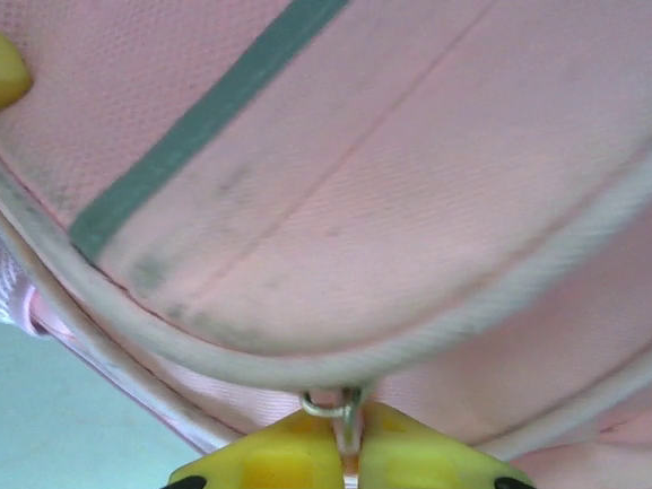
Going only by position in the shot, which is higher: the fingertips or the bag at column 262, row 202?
In the shot, the bag at column 262, row 202 appears higher than the fingertips.
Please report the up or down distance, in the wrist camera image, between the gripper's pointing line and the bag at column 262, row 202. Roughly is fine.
Just 4 centimetres up.
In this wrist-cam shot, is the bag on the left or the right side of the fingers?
Looks like left.
